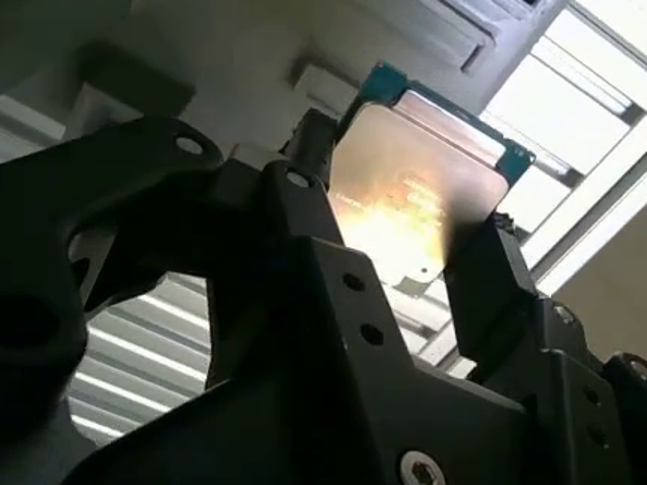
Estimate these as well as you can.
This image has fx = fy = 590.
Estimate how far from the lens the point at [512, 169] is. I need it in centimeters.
13.6
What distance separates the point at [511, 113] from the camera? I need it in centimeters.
25.5
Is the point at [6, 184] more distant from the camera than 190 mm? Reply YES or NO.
NO.
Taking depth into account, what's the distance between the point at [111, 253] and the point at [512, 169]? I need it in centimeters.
8.9
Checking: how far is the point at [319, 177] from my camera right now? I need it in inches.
4.5
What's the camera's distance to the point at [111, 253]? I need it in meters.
0.099
